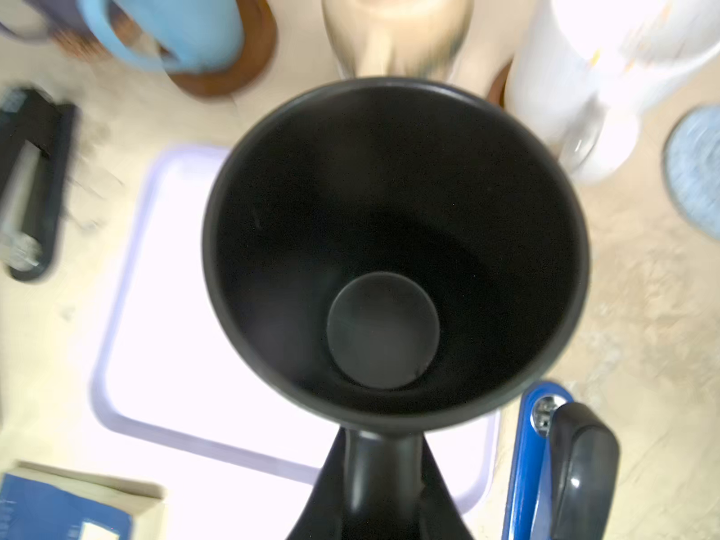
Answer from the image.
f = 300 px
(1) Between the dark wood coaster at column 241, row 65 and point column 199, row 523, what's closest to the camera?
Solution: point column 199, row 523
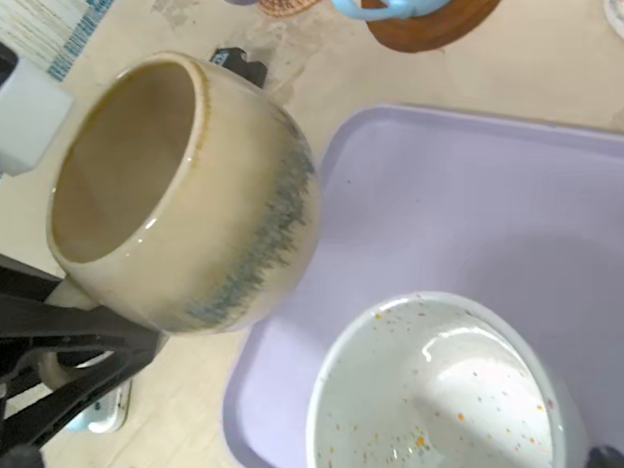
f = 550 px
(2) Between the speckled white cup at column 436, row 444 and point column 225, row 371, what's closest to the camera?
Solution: the speckled white cup at column 436, row 444
